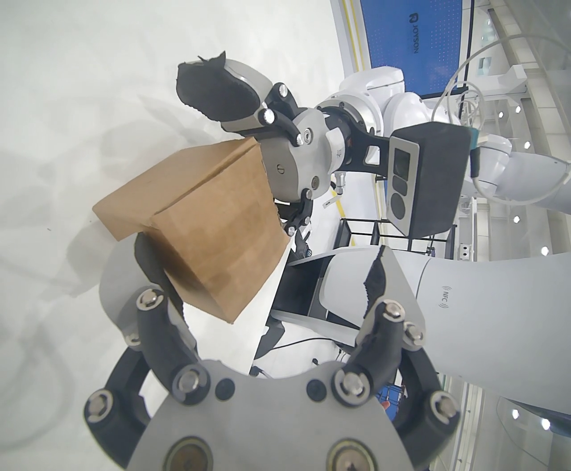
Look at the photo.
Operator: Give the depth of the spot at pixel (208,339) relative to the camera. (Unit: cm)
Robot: 22.7 centimetres
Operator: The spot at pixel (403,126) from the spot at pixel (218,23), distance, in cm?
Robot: 21.2 centimetres
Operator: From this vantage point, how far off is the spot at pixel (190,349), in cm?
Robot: 6.9 centimetres
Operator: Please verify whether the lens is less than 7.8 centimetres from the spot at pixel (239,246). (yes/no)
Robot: no
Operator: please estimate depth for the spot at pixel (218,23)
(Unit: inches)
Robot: 7.5 inches
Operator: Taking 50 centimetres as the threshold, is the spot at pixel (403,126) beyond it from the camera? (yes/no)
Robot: no
